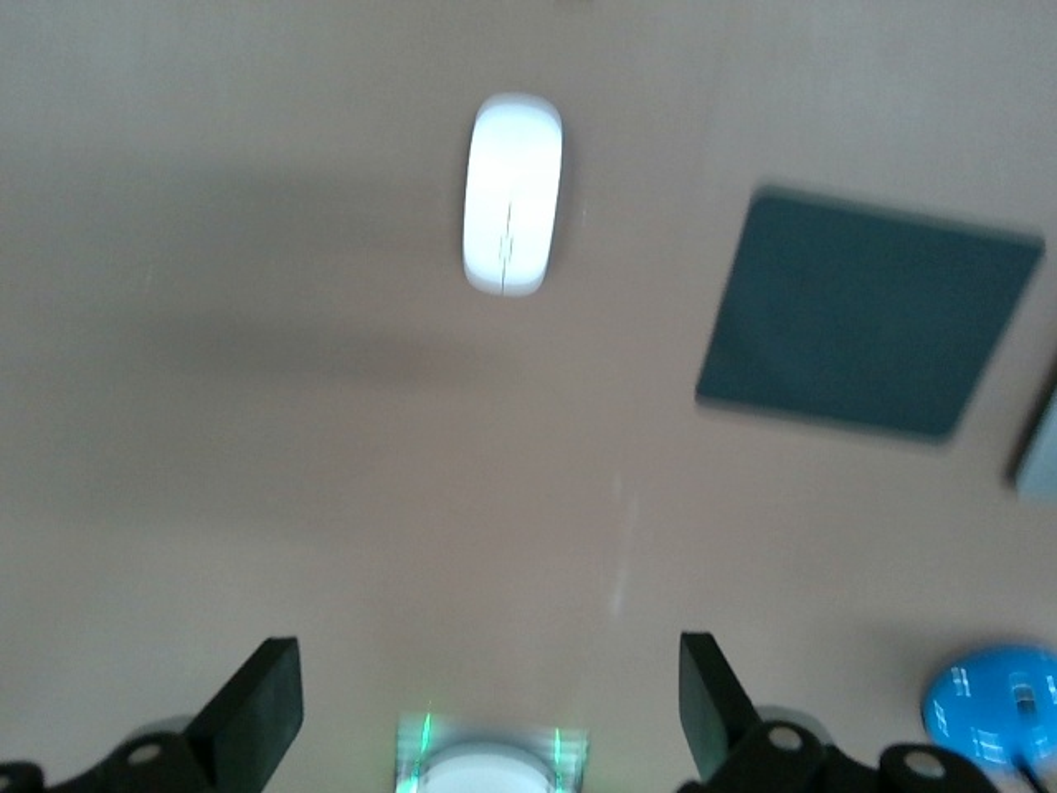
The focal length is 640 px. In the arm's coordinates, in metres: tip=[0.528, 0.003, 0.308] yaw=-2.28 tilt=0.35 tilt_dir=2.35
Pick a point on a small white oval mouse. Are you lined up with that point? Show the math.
Small white oval mouse: pixel (516, 144)
Spot straight below the gripper: (530, 299)
Offset right in the picture ≈ -0.006 m
Offset up in the picture ≈ 0.103 m
Picture right, in the arm's axes = (cos(yaw), sin(yaw)) = (cos(-2.28), sin(-2.28)) = (-0.651, -0.759)
Picture up, in the arm's axes = (-sin(yaw), cos(yaw)) = (0.759, -0.651)
Move = offset right × picture right + offset up × picture up = -0.006 × (-0.651, -0.759) + 0.103 × (0.759, -0.651) = (0.082, -0.062) m
Goal = tip + move = (0.528, 0.003) + (0.082, -0.062) = (0.610, -0.059) m
Length of the move = √(0.082² + (-0.062)²) = 0.103 m
Lined up (within 0.02 m)? 0.103 ≥ 0.02, so no
